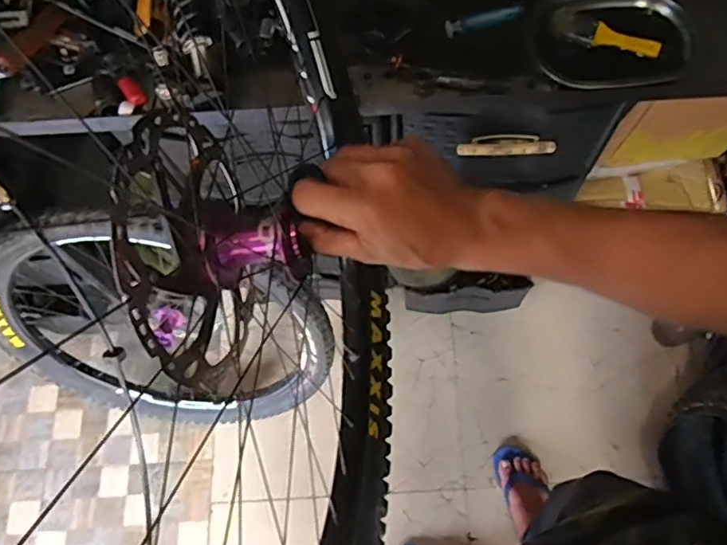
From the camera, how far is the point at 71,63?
767 mm

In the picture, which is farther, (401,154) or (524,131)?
(524,131)

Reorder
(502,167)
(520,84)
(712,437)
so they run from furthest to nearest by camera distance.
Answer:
(712,437), (502,167), (520,84)

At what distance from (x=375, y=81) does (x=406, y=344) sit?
85.4 cm

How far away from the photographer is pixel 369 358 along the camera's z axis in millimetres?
686

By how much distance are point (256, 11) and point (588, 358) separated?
116.6cm

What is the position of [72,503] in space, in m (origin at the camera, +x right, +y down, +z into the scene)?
(-0.682, 0.541, 1.433)

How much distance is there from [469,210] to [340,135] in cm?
31.7

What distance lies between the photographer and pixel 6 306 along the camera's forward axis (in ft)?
3.828

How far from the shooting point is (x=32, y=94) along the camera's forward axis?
766 millimetres

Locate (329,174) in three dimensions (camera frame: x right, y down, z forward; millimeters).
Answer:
(-22, -68, 399)

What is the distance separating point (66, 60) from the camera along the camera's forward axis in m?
0.765

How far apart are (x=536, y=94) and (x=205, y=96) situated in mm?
417

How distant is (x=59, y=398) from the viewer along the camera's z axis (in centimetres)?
149.9

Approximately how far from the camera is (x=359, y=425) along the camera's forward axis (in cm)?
63.0

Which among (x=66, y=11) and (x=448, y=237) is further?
(x=66, y=11)

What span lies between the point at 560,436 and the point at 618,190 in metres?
0.625

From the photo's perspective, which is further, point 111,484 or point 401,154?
point 111,484

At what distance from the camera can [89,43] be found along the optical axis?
762 mm

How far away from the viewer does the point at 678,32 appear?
28.89 inches

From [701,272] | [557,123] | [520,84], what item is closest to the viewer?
[701,272]

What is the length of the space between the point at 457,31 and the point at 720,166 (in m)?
0.758

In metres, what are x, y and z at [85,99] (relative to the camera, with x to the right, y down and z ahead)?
(-0.358, -0.225, 0.765)
